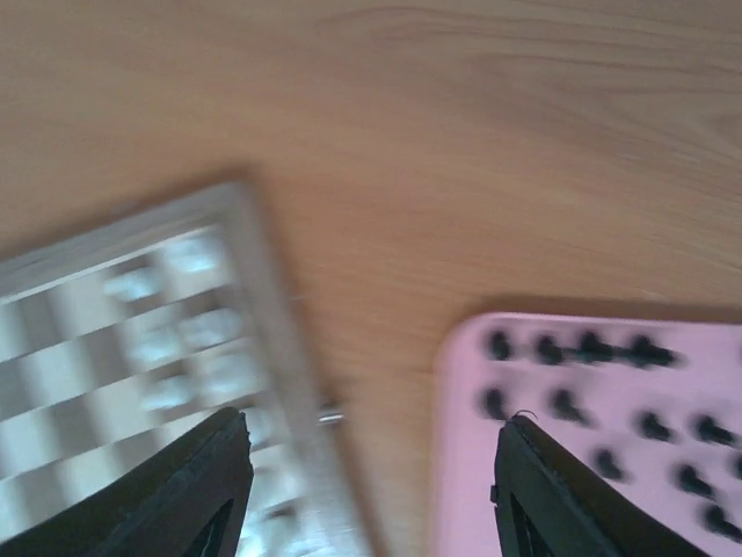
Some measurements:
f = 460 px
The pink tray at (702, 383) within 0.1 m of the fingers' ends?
no

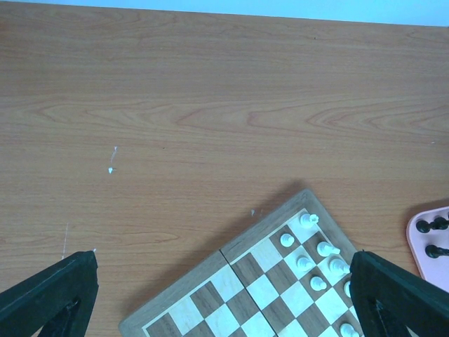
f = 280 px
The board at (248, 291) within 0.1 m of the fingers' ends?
no

